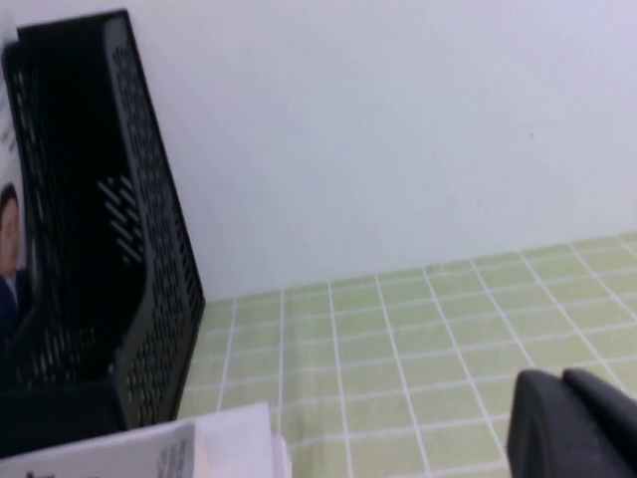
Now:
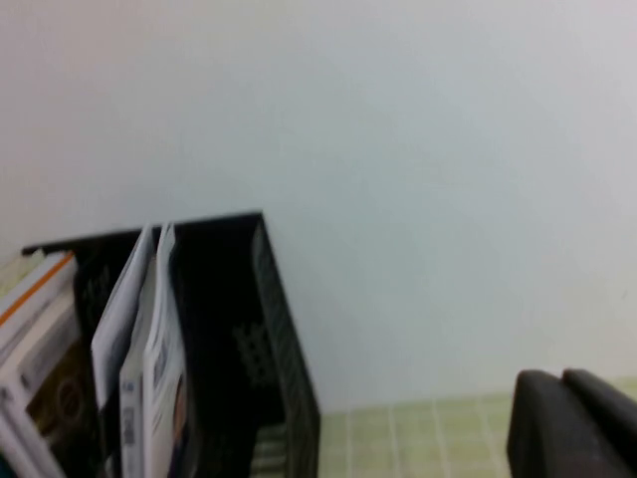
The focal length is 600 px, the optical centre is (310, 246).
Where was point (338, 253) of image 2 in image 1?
[217, 76]
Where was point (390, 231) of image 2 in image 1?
[275, 49]
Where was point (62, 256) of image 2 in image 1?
out of view
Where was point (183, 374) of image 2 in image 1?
[17, 189]
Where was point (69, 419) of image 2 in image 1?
out of view
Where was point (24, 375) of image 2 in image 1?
out of view
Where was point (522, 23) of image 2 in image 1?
out of view
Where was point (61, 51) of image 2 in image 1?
out of view
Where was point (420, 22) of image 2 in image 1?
out of view
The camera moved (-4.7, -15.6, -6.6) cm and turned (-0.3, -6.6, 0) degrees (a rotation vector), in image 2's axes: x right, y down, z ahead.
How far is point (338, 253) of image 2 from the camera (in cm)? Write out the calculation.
In image 1: (217, 76)
Lens distortion: small
With the camera's turn undone = (217, 76) rotated by (0.3, 6.6, 0) degrees = (287, 75)
Disparity in y = 75 - 253 = -178 px
Pixels from centre = 75 - 246 = -171 px
Depth = (focal length * move down - pixels from centre * move ahead) / disparity = (600 * (-15.6) - (-171) * (-6.6)) / (-178) = (-9360 - 1128.6) / (-178) = -10488.6 / (-178) = 58.9 cm
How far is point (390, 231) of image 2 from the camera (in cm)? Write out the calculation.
In image 1: (275, 49)
Lens distortion: small
With the camera's turn undone = (275, 49) rotated by (0.3, 6.6, 0) degrees = (344, 46)
Disparity in y = 46 - 231 = -185 px
Pixels from centre = 46 - 246 = -200 px
Depth = (focal length * move down - pixels from centre * move ahead) / disparity = (600 * (-15.6) - (-200) * (-6.6)) / (-185) = (-9360 - 1320) / (-185) = -10680 / (-185) = 57.7 cm
